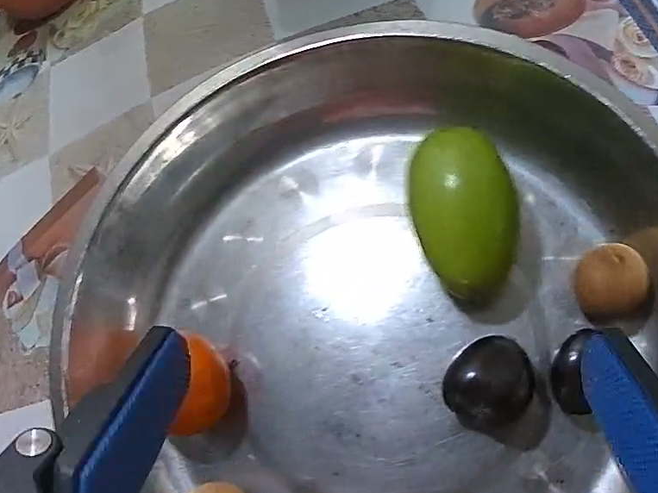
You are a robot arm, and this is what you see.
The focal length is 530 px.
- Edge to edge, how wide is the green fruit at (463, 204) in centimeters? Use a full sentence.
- The green fruit at (463, 204) is approximately 3.4 cm in width.
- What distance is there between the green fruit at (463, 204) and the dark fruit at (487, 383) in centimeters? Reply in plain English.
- Straight-line distance, the green fruit at (463, 204) to the dark fruit at (487, 383): 5.5 cm.
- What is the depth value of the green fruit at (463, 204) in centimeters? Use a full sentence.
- The distance between the lens and the green fruit at (463, 204) is 16.0 cm.
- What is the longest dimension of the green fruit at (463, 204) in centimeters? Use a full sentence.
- Taking its longest dimension, the green fruit at (463, 204) measures about 5.5 cm.
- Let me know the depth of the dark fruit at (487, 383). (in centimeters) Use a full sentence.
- Relative to the camera, the dark fruit at (487, 383) sits at a depth of 14.6 cm.
